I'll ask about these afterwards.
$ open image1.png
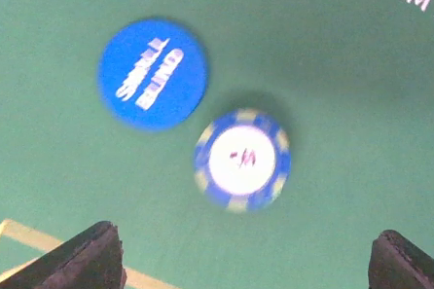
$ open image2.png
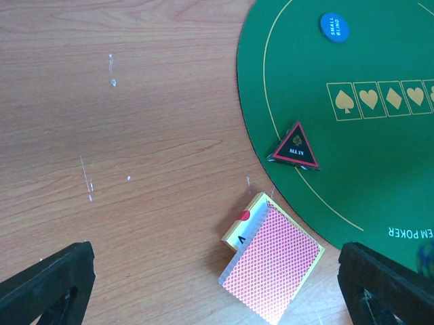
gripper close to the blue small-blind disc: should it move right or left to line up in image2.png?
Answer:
right
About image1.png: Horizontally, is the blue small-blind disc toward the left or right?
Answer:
left
